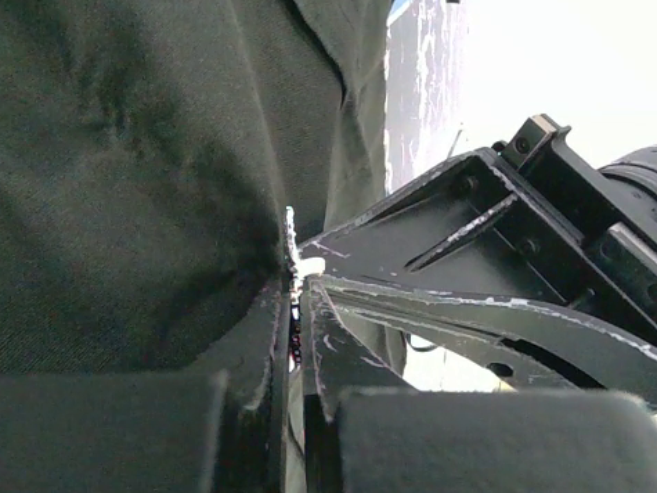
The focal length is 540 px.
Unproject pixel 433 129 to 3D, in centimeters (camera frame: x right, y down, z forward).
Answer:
(12.9, -14.4, 66.2)

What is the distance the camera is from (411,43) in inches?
19.50

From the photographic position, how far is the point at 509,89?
858mm

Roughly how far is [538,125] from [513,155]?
14 millimetres

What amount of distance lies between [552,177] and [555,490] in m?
0.180

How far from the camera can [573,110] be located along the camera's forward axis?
846mm

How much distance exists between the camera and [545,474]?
1.29 inches

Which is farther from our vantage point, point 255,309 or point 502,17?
point 502,17

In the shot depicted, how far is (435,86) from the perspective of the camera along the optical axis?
626mm

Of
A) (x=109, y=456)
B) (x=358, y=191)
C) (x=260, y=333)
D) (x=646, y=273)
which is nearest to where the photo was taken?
(x=109, y=456)

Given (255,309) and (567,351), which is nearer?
(255,309)

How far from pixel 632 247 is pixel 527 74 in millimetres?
742

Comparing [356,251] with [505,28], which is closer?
[356,251]

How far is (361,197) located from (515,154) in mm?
210

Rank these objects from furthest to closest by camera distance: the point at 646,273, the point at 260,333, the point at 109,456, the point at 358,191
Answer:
the point at 358,191 > the point at 646,273 > the point at 260,333 > the point at 109,456

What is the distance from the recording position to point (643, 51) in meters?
0.761

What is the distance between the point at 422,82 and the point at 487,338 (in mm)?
435

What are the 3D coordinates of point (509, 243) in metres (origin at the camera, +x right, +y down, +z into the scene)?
(0.065, -0.001, 0.196)

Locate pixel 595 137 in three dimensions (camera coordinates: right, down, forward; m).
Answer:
(0.422, -0.173, 0.860)

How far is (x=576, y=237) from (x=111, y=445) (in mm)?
181

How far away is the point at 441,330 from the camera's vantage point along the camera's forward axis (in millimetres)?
180

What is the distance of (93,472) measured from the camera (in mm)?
32

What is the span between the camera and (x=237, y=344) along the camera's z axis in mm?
96
